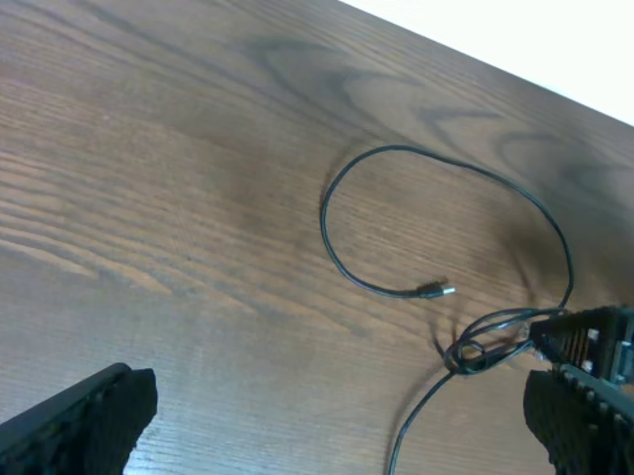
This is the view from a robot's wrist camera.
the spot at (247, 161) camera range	41.0 cm
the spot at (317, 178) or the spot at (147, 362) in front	the spot at (147, 362)
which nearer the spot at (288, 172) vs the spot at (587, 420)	the spot at (587, 420)
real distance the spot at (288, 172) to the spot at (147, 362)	20.7 cm
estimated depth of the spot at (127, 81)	39.9 cm
